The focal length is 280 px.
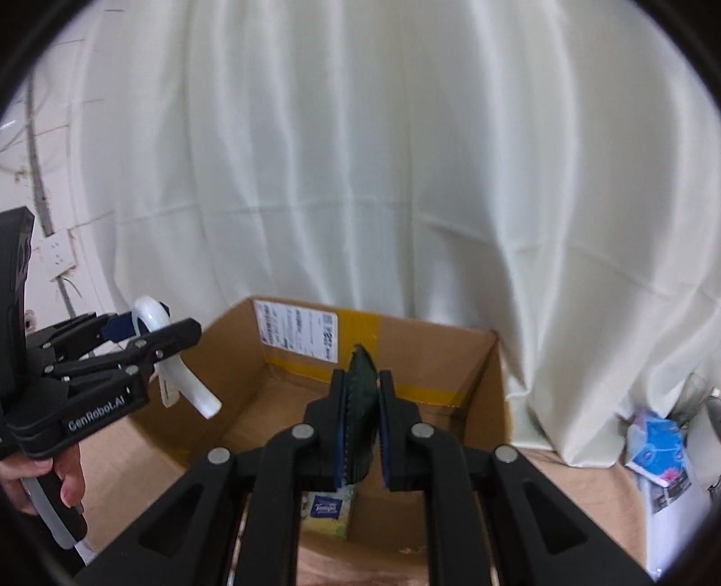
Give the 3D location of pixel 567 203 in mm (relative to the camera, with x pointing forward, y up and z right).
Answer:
(195, 98, 196)

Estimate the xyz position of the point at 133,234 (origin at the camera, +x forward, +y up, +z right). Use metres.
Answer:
(0.288, 0.104, -0.331)

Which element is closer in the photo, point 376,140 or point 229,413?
point 376,140

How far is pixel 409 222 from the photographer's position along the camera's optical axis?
0.297 metres

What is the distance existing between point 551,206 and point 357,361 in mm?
226

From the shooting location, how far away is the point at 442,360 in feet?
1.064

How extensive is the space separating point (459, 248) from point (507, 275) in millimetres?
49

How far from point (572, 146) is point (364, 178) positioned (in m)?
0.223

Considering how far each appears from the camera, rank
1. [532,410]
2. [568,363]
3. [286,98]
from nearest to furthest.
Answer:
[286,98] < [568,363] < [532,410]

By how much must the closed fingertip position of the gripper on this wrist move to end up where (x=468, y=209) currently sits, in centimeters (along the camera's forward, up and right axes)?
(7.3, 11.5, 8.6)

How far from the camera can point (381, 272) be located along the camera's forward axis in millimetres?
336

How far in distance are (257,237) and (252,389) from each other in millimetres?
241

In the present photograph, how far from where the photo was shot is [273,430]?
1.171 feet

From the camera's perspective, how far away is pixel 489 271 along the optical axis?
0.224 meters

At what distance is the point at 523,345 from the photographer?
251 millimetres

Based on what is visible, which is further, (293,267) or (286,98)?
(293,267)

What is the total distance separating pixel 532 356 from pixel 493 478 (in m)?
0.253

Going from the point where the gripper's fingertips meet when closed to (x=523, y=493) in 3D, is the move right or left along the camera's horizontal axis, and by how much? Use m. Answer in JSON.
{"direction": "right", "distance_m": 0.037}

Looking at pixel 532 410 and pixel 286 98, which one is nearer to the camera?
pixel 286 98

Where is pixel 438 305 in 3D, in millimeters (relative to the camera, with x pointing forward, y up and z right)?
(302, 0, 87)

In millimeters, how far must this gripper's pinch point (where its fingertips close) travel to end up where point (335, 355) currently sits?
249

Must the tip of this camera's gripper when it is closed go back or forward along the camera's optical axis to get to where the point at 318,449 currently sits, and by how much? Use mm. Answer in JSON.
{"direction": "back", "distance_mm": 60}

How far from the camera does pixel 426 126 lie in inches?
7.83

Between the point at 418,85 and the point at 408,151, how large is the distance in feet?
0.249

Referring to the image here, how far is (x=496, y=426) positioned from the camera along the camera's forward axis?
20.9cm

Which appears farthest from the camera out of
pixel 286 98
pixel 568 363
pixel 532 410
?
pixel 532 410

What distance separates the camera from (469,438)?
28.9cm
